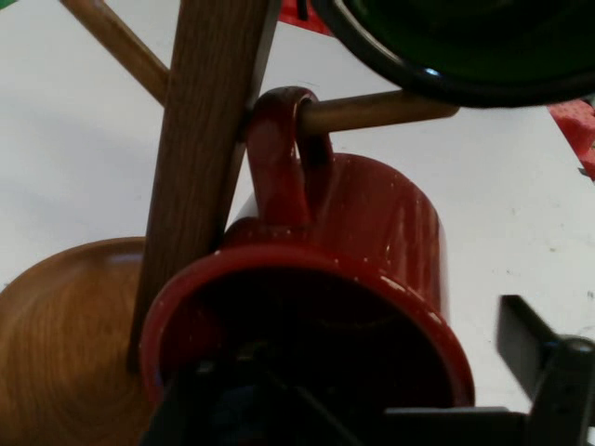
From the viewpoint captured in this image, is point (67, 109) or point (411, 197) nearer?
point (411, 197)

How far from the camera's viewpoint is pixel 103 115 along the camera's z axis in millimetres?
421

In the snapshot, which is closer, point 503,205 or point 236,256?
point 236,256

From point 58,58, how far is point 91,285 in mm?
289

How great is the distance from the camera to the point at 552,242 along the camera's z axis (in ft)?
1.49

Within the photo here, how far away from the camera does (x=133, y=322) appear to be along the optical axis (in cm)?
21.7

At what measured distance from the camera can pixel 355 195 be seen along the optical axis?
0.601ft

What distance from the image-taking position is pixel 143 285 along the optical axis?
20.3 cm

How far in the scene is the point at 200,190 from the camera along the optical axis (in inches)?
6.87

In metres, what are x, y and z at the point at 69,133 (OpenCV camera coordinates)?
(-0.158, -0.062, 0.392)

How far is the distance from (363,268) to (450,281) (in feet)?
0.81

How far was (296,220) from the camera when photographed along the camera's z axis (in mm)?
161

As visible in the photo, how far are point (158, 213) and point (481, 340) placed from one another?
0.23m

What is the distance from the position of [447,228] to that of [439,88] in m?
0.33

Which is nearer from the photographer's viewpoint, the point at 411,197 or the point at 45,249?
the point at 411,197

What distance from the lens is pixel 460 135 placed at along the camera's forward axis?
582 millimetres

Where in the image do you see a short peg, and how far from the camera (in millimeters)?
[372, 111], 155 millimeters

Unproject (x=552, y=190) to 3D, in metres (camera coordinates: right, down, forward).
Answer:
(0.238, -0.030, 0.531)
